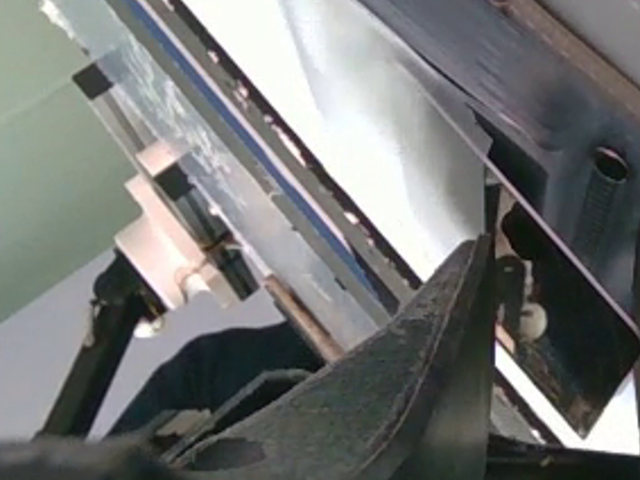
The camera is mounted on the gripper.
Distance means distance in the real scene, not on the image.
The spot at (x=618, y=329) lies at a distance from the spot at (x=295, y=10) of about 121 millimetres.
From where the picture was taken, the spot at (x=295, y=10) is about 234 millimetres away.
The Euclidean distance from the spot at (x=243, y=302) to the spot at (x=7, y=41) measures 789 millimetres.
